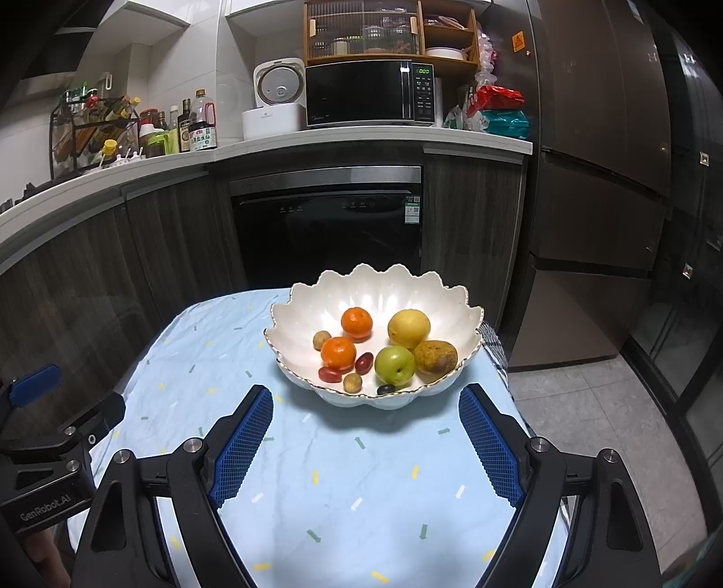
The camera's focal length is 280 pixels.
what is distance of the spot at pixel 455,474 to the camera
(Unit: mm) approx. 229 mm
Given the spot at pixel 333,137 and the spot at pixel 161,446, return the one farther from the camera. the spot at pixel 333,137
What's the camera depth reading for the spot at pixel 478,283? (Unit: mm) approx. 904 mm
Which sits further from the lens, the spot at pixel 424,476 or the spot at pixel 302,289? the spot at pixel 302,289
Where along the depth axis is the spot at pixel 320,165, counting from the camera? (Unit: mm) approx. 712 mm
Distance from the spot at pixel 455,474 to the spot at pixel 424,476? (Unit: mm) approx. 32 mm
